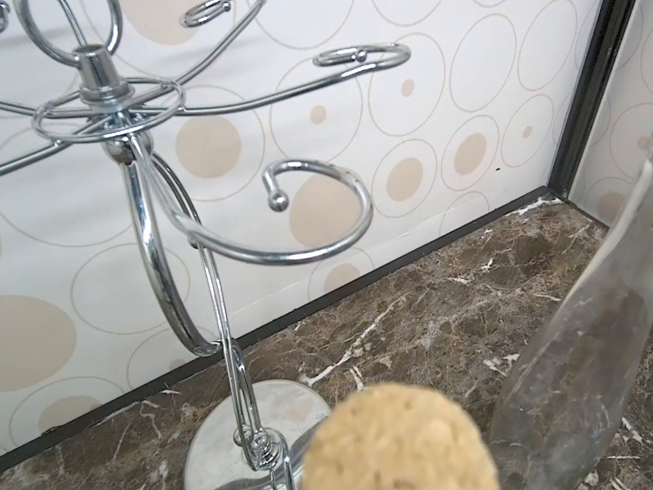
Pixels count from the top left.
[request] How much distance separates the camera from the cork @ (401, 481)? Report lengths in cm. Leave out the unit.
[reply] 5.5
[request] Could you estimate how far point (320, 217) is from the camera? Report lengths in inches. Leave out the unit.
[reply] 19.9
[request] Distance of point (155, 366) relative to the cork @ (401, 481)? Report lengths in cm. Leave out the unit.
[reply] 49.4
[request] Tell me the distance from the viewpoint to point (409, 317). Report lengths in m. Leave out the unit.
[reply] 0.490
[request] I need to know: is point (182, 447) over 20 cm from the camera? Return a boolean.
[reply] True
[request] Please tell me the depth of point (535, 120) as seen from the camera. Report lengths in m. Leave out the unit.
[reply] 0.588
